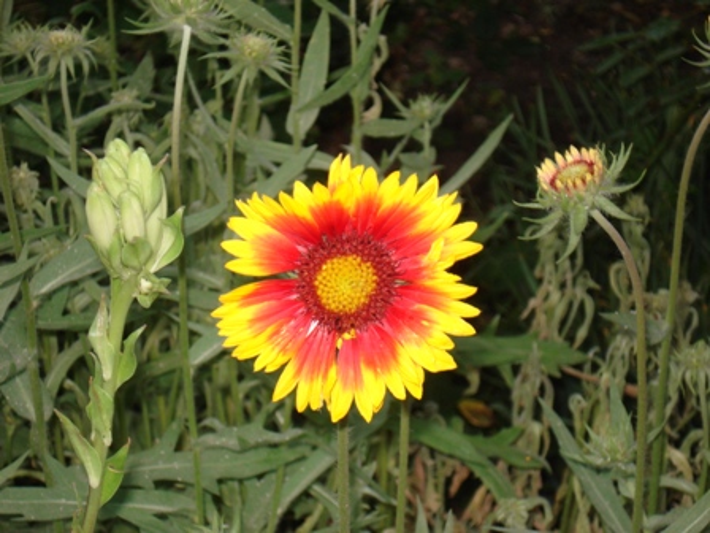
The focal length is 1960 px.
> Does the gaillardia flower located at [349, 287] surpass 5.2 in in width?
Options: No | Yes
No
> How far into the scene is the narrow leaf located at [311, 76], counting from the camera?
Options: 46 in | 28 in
28 in
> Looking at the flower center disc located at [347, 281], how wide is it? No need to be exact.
1 in
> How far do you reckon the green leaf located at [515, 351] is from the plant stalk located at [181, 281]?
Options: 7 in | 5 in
7 in
